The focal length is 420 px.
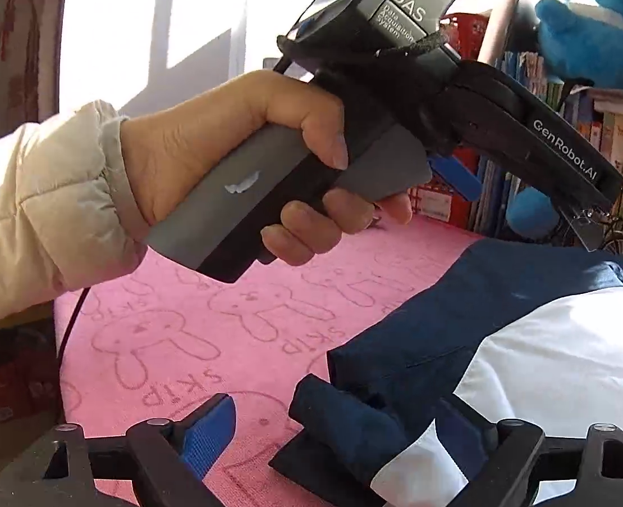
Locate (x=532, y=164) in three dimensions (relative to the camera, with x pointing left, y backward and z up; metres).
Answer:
(-0.091, -0.156, 0.039)

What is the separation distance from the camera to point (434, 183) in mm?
644

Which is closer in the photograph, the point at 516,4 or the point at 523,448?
the point at 523,448

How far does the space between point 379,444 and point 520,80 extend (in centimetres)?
55.4

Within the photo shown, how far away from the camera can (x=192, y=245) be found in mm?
175

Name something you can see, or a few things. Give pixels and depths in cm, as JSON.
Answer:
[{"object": "navy cuff", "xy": [344, 421], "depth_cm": 15.3}]

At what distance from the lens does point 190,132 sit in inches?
6.79

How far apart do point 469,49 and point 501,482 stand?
2.238 ft

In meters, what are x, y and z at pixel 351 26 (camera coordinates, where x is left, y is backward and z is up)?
(-0.013, -0.136, 0.082)

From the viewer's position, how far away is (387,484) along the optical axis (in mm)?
133

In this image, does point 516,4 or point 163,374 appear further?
point 516,4

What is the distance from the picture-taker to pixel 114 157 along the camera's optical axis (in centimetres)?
17.8

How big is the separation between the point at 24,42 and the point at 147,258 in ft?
2.171

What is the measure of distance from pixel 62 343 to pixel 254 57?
66.7 centimetres

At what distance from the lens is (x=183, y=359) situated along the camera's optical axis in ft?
0.836

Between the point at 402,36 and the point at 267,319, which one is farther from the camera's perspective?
the point at 267,319

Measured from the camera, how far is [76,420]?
0.627 feet

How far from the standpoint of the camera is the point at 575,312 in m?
0.205
